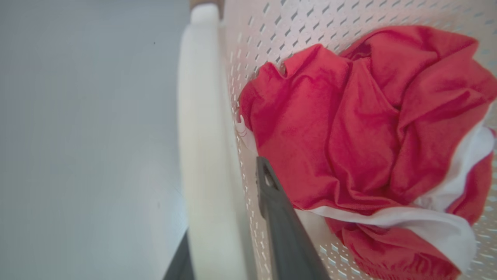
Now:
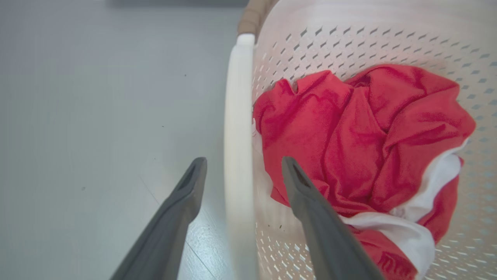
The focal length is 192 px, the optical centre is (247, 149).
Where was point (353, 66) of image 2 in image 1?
[347, 35]
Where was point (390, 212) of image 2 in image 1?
[414, 203]
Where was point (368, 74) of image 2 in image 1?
[366, 41]
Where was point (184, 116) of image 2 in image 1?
[157, 123]
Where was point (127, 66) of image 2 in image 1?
[78, 72]
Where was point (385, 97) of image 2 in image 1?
[392, 66]
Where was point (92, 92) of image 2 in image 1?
[42, 110]
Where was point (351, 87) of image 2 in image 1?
[349, 60]
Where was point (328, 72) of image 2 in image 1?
[319, 46]
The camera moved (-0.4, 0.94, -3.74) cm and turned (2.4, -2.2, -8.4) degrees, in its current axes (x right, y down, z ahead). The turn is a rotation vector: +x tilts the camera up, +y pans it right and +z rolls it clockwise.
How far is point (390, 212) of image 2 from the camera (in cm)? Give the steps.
In image 1: (414, 203)
Lens distortion: too large to triangulate
Depth ≈ 18.6 cm
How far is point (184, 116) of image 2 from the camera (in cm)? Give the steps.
In image 1: (157, 123)
Lens distortion: small
Corrected for the turn = (157, 123) rotated by (-2.4, 2.2, 8.4) degrees = (170, 119)
Disparity in x = 170 - 184 = -14 px
Pixels from centre = 170 - 247 = -77 px
Depth = (focal length * move right - pixels from centre * move ahead) / disparity = (192 * (-0.4) - (-77) * (-3.74)) / (-14) = (-76.8 - 287.98) / (-14) = -364.78 / (-14) = 26.1 cm
